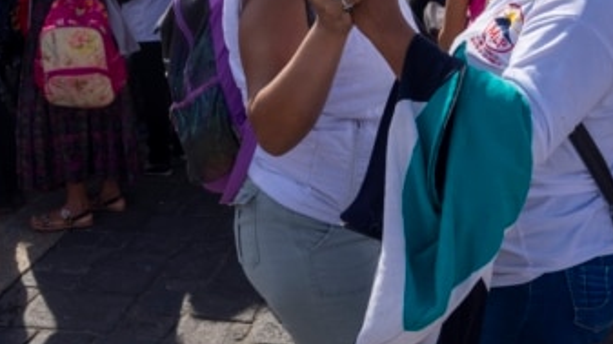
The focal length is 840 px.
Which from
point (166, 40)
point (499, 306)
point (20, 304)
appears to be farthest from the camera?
point (20, 304)

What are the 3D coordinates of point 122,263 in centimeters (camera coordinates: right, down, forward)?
(-94, 46, 442)

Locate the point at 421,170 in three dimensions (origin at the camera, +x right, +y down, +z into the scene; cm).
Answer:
(20, 0, 144)

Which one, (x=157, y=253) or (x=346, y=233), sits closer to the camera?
(x=346, y=233)

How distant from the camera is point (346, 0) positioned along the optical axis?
54.4 inches

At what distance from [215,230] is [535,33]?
342cm

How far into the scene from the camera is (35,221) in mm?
4838

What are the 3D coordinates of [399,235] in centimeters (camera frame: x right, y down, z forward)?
(16, 11, 149)

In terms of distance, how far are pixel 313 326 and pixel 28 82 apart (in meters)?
3.17

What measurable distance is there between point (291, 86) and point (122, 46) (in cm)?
356

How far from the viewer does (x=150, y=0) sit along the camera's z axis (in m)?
5.06

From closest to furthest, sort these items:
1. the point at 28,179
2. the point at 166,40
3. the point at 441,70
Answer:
1. the point at 441,70
2. the point at 166,40
3. the point at 28,179

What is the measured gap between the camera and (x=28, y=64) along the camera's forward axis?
4701 mm

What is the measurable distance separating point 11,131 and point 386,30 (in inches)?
167

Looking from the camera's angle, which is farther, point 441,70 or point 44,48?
point 44,48

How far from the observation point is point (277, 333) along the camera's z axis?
3705 mm

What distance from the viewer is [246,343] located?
3.64 metres

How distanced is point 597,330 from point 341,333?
1.99 feet

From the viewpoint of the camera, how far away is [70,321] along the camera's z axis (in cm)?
387

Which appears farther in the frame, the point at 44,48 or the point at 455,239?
the point at 44,48

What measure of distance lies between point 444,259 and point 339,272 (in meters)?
0.63

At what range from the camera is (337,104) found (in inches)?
76.8

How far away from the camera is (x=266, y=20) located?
68.4 inches
